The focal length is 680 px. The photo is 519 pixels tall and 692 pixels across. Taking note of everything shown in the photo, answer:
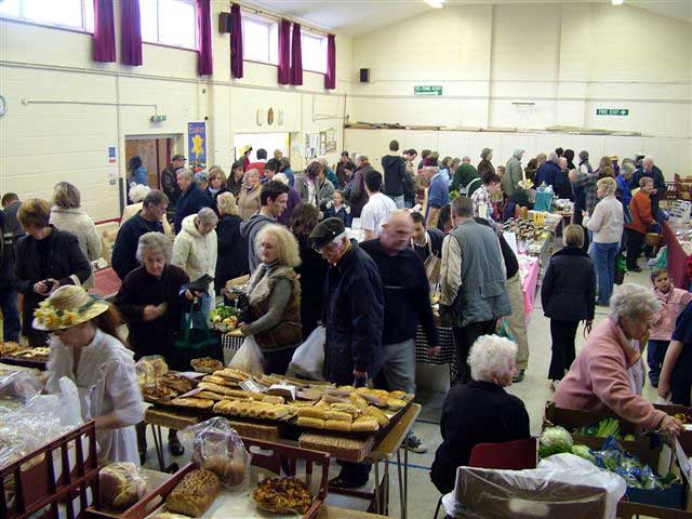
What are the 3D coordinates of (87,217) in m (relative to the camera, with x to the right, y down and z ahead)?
(-2.10, -0.34, 5.51)

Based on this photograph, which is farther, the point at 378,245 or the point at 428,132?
the point at 428,132

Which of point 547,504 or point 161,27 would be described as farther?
point 161,27

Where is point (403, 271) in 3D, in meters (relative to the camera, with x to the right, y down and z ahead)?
(0.34, 0.07, 4.03)

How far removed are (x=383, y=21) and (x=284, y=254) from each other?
48.8 feet

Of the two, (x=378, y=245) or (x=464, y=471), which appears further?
(x=378, y=245)

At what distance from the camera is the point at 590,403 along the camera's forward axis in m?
3.39

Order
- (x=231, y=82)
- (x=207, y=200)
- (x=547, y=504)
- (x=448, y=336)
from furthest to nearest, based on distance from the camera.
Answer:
1. (x=231, y=82)
2. (x=207, y=200)
3. (x=448, y=336)
4. (x=547, y=504)

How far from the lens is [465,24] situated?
17297 mm

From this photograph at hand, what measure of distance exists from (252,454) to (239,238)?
146 inches

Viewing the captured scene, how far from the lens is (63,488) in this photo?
208 cm

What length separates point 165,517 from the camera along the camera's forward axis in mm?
2203

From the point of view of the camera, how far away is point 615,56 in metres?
16.6

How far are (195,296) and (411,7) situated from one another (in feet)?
46.3

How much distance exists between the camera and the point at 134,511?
7.13 feet

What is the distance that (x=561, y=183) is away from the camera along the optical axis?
11.6 m

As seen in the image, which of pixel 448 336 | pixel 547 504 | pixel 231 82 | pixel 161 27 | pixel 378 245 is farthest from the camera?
pixel 231 82

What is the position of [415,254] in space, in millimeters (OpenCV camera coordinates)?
(420, -29, 4090)

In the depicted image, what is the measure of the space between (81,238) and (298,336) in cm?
237

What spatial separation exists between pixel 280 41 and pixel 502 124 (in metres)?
6.43

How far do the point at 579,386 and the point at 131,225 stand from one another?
11.0ft

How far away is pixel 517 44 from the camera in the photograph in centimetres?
1719

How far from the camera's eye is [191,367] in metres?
4.43
